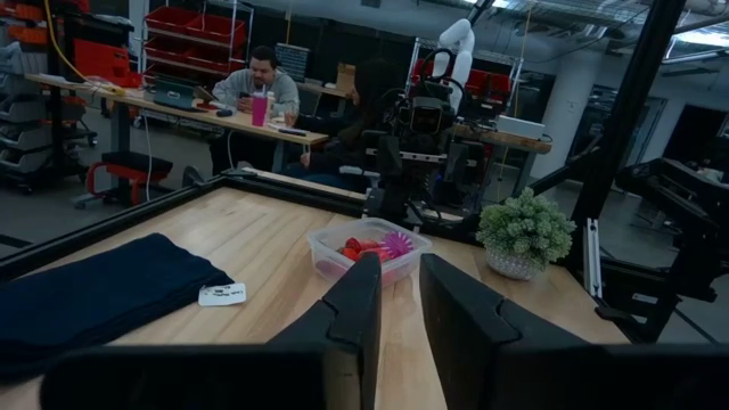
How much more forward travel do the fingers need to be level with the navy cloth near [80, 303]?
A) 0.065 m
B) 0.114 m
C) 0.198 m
C
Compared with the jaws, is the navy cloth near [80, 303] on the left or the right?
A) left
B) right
A
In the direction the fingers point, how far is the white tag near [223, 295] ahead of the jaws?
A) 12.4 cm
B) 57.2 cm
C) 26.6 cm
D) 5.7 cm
C
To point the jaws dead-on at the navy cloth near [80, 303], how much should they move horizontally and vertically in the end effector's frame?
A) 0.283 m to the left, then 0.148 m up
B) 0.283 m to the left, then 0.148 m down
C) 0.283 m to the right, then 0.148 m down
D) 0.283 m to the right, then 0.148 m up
B
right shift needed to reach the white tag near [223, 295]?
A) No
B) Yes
A
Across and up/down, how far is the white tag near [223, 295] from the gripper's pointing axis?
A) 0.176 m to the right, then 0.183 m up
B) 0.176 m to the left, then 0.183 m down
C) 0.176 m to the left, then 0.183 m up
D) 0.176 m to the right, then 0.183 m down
B
